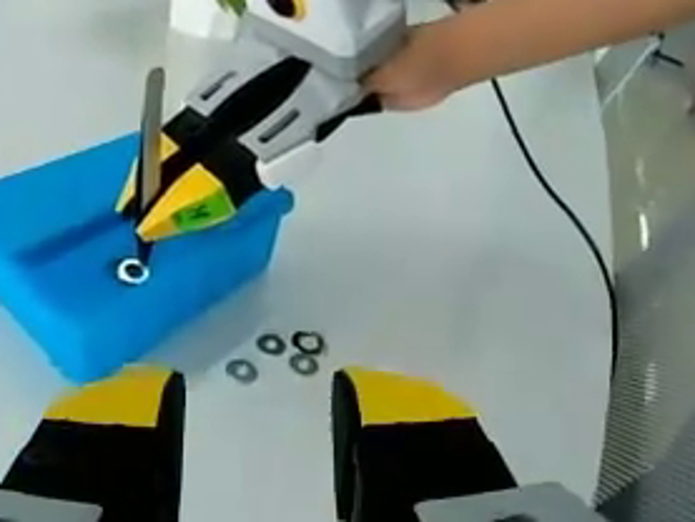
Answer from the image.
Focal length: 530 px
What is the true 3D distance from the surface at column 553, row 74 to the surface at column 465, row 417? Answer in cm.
Straight line: 117.8 centimeters.
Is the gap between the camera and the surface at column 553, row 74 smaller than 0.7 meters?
Nope
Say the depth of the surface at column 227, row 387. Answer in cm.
25.7 centimeters.
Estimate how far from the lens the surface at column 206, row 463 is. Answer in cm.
Somewhere near 22.0 centimeters.
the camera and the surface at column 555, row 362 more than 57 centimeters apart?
Nope
